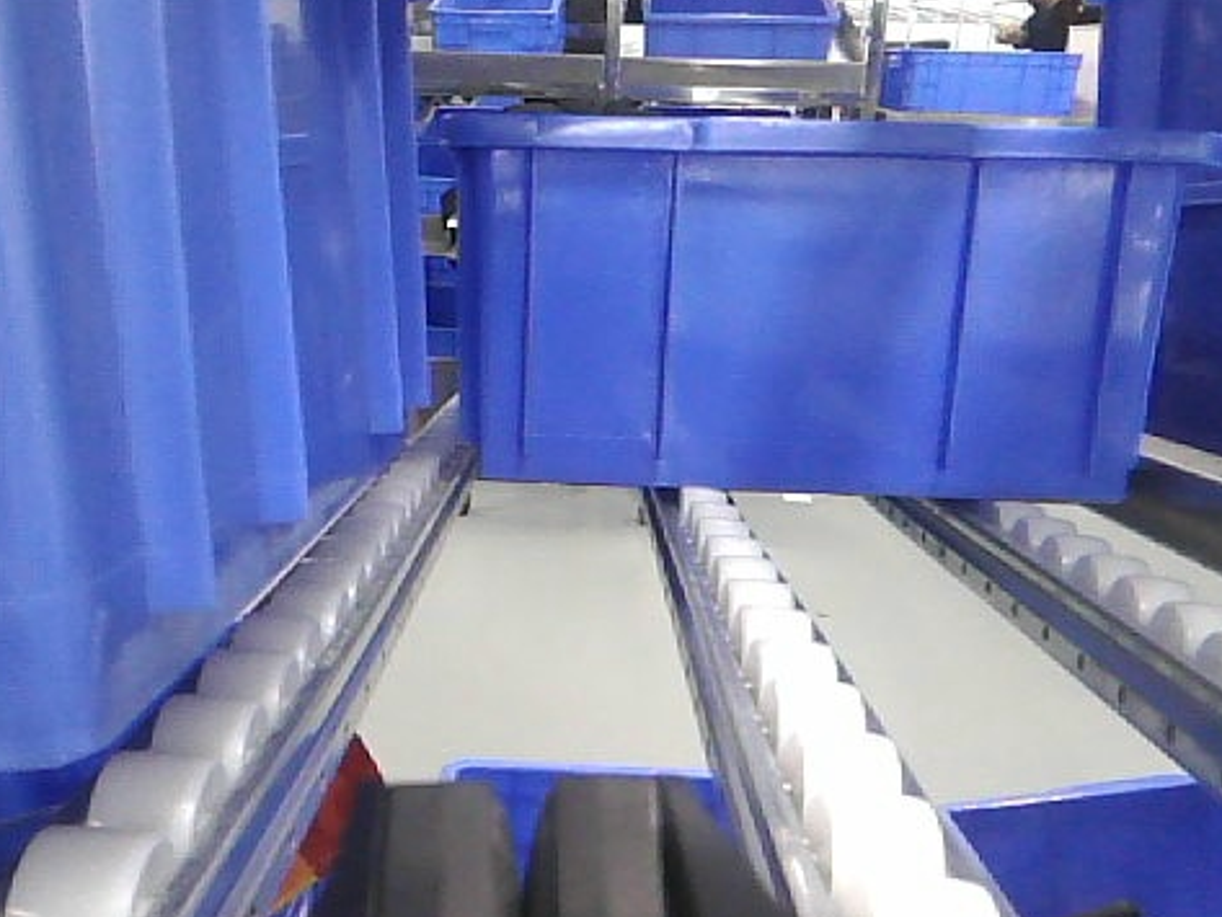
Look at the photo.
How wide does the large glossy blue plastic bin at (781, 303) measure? about 174 mm
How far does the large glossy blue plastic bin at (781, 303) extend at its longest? about 337 mm
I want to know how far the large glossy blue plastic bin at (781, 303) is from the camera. about 606 mm
